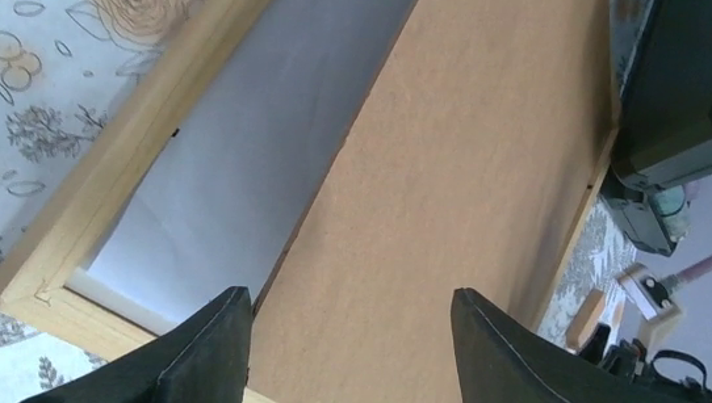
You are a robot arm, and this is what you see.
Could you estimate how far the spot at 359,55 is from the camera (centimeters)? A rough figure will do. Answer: 29 cm from the camera.
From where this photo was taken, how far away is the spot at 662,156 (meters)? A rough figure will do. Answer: I'd estimate 0.46 m.
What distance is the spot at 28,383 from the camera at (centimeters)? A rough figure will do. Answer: Depth: 20 cm.
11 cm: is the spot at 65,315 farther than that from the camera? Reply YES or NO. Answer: YES.
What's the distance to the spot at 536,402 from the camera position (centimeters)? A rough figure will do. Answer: The spot at 536,402 sits about 8 cm away.
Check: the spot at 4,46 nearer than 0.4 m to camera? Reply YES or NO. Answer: YES.
